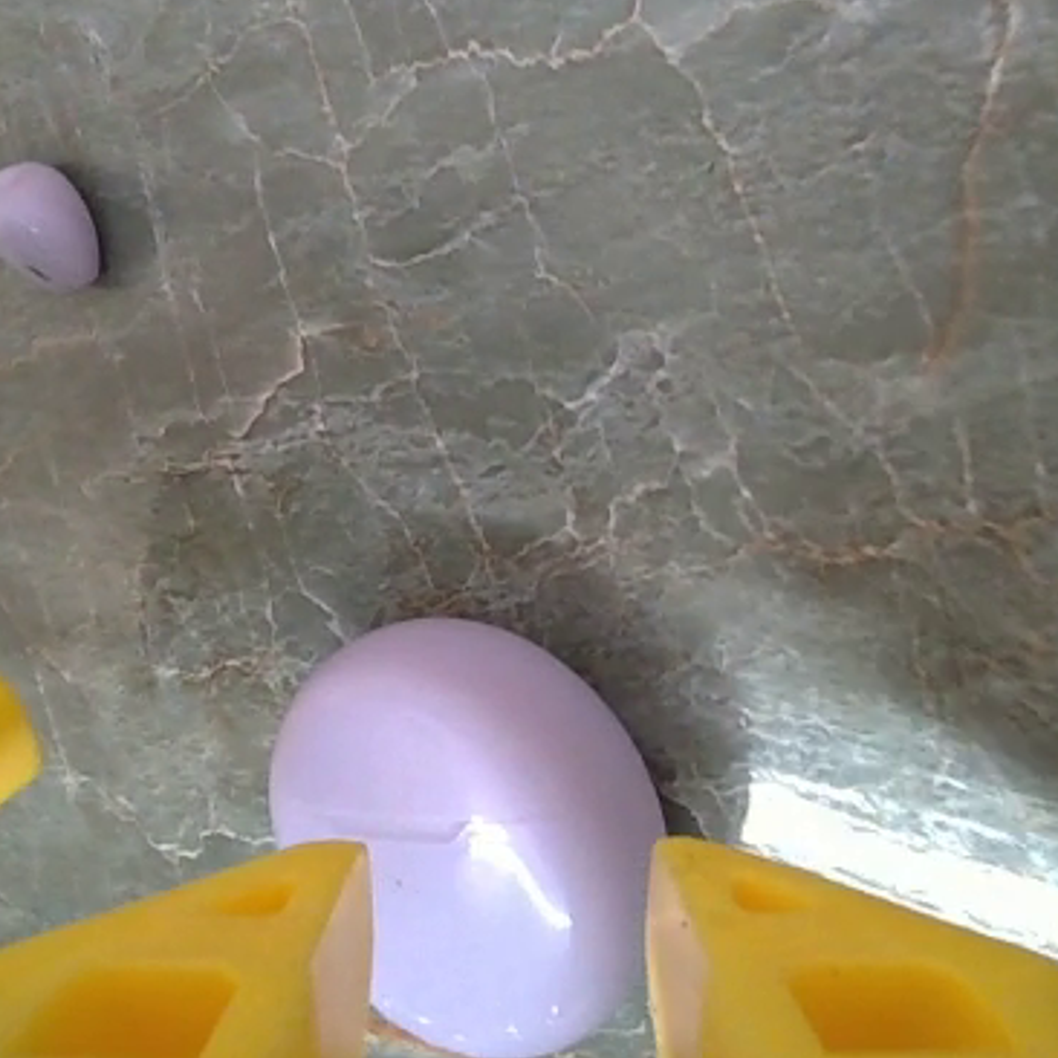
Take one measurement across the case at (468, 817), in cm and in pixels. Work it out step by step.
Physical size ≈ 4.7 cm
Endpoints: (361, 636), (594, 1028)
Size in the image = √((594 − 361)² + (1028 − 636)²) = 456 px
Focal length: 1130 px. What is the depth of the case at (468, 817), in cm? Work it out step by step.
Depth = focal length × physical size / size in the image = 1130 × 4.7 / 456 = 11.6 cm
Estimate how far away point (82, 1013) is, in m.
0.069
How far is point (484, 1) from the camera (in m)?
0.118
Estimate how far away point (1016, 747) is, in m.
0.101
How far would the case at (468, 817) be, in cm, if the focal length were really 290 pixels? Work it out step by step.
Depth = focal length × physical size / size in the image = 290 × 4.7 / 456 = 3.0 cm
